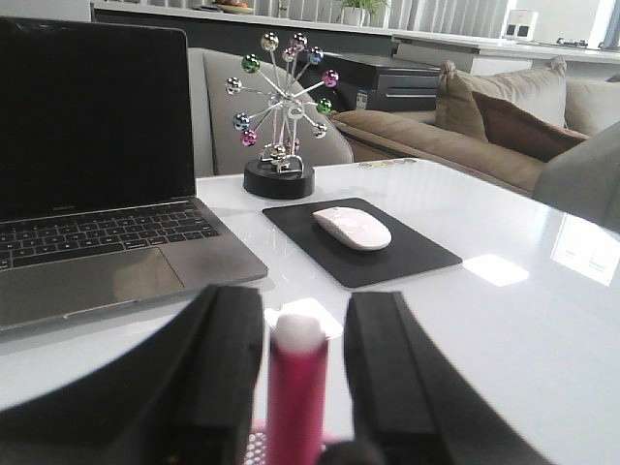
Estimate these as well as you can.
Question: Need depth of the point at (x=15, y=194) from the camera.
Answer: 50.6 centimeters

Question: I'm trying to figure out how much farther back the point at (x=13, y=38) is than the point at (x=178, y=339). Any idea?
Answer: 38.5 centimeters

Question: What's the distance from my viewpoint to the point at (x=406, y=445)?
Answer: 6.9 centimeters

Question: How far back from the lens is the point at (x=369, y=251)?
Answer: 53.8 centimeters

Question: How far does the point at (x=529, y=132) lie from the point of view of this shot?
Answer: 131.0 centimeters

Question: How far from the point at (x=369, y=251) is the point at (x=13, y=38)?
Answer: 42.5 centimeters

